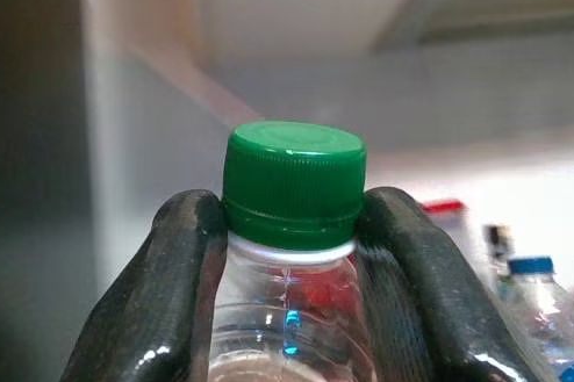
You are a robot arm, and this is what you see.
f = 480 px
- the green cap measured width (cm): 2.6
- depth at the green cap (cm): 8.4
